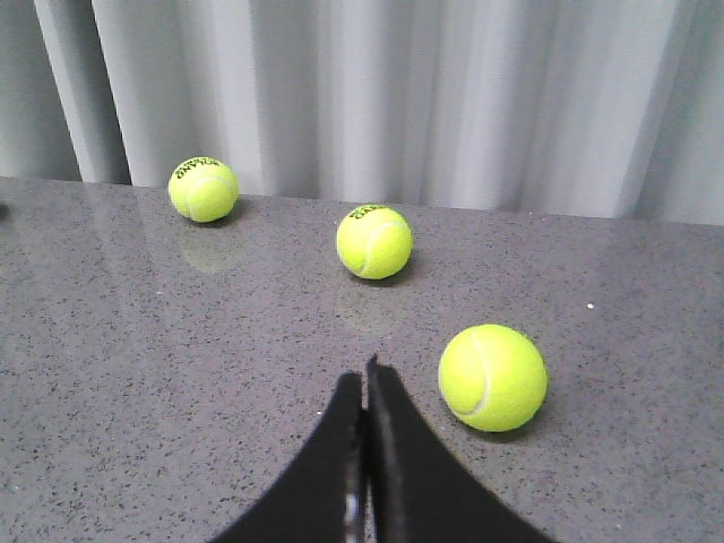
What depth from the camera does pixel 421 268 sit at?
52.4 centimetres

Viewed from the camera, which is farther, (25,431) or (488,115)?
(488,115)

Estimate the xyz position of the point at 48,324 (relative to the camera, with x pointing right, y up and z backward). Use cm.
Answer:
(-24.7, -5.2, -44.8)

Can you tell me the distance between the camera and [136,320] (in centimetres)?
45.3

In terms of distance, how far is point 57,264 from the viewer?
521 mm

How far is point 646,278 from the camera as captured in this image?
0.517 meters

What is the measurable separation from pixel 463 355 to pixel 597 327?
168 millimetres

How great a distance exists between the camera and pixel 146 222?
591mm

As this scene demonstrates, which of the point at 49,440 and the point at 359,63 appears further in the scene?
the point at 359,63

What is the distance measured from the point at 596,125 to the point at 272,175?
354mm

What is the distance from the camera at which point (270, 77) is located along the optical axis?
0.577 metres

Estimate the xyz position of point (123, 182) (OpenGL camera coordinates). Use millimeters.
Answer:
(-289, 93, -691)

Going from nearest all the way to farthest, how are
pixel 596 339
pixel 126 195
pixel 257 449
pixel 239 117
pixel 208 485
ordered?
pixel 208 485, pixel 257 449, pixel 596 339, pixel 239 117, pixel 126 195

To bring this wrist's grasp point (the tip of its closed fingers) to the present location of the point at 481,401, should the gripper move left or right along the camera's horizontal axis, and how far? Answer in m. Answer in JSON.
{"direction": "right", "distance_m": 0.070}

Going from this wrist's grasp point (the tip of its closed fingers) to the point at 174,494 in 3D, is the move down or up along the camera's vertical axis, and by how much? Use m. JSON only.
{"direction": "down", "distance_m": 0.103}

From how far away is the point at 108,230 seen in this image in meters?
0.575

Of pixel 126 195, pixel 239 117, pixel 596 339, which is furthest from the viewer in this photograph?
pixel 126 195

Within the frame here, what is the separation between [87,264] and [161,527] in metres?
0.297

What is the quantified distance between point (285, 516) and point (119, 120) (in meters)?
0.653

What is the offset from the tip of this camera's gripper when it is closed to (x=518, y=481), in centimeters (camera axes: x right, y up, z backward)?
(9.2, -10.0, -21.5)

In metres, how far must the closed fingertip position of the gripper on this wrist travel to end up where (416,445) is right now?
0.034

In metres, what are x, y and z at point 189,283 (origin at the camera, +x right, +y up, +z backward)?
(-0.150, -0.022, -0.497)

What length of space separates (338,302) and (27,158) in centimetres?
46.6

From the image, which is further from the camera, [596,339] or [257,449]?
[596,339]

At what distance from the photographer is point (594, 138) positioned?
0.595 m

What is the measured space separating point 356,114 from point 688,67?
1.110 ft

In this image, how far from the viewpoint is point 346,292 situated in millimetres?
489
